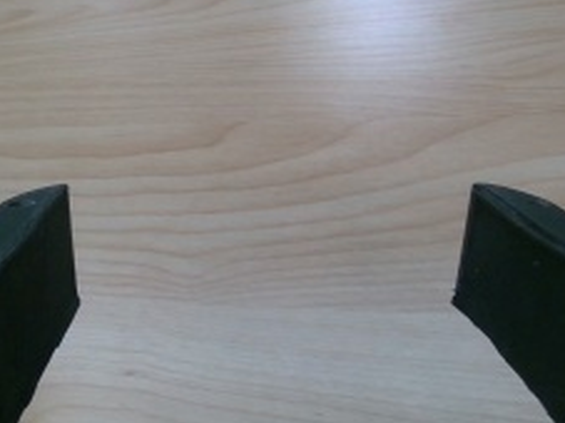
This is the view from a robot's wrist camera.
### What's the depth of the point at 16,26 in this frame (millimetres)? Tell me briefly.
Seen from the camera, the point at 16,26 lies at a depth of 293 millimetres.

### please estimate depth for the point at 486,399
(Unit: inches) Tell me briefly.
The range from the camera to the point at 486,399 is 6.7 inches.

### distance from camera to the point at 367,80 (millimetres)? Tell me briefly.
The point at 367,80 is at a depth of 244 millimetres.

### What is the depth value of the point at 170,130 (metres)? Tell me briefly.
Measured from the camera, the point at 170,130 is 0.237 metres away.

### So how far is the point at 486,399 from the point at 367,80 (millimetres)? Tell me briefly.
Straight-line distance, the point at 486,399 to the point at 367,80: 138 millimetres.

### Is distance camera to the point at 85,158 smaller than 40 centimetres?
yes

